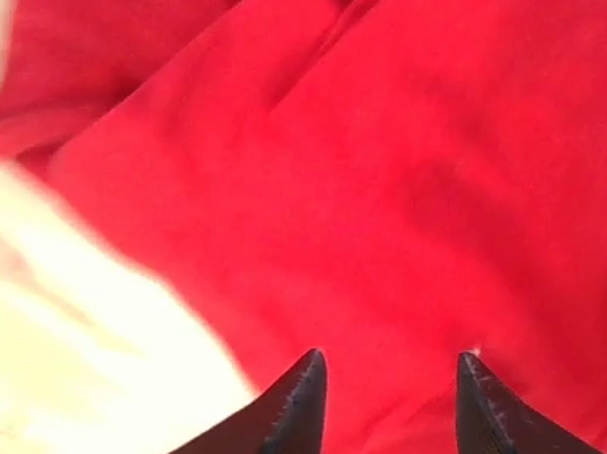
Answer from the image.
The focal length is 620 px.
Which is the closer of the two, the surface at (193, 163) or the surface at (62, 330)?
The surface at (193, 163)
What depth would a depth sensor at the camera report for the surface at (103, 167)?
Approximately 23.3 centimetres
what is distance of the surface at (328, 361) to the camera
Approximately 24.5 centimetres
